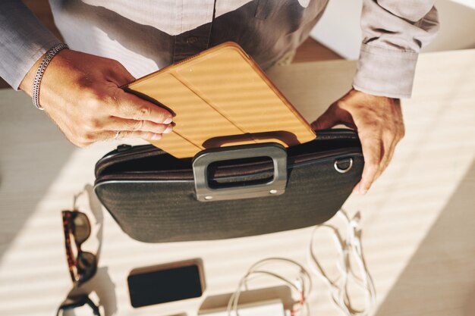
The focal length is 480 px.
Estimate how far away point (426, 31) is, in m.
0.758
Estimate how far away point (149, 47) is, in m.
0.753
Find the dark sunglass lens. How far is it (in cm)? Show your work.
Position in the image: (80, 227)
Opposite edges: (80, 212), (82, 242)
Span in pixels = √((82 - 80)² + (242 - 212)²) = 30 px
True span ≈ 5.1 cm
Depth = focal length × true span / span in pixels = 480 × 5.1 / 30 = 81.6 cm
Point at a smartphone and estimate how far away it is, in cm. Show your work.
Position in the image: (166, 283)
Opposite edges: (129, 290), (203, 275)
Span in pixels = √((203 - 129)² + (290 - 275)²) = 76 px
True span ≈ 12.6 cm
Depth = focal length × true span / span in pixels = 480 × 12.6 / 76 = 79.6 cm
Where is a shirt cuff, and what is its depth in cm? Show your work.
Position in the image: (385, 72)
Opposite edges: (357, 69), (413, 75)
Span in pixels = √((413 - 357)² + (75 - 69)²) = 56 px
True span ≈ 9.2 cm
Depth = focal length × true span / span in pixels = 480 × 9.2 / 56 = 78.9 cm
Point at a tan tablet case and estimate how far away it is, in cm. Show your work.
Position in the image: (221, 103)
Opposite edges: (127, 85), (307, 123)
Span in pixels = √((307 - 127)² + (123 - 85)²) = 184 px
True span ≈ 23.3 cm
Depth = focal length × true span / span in pixels = 480 × 23.3 / 184 = 60.8 cm
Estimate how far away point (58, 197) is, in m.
0.822
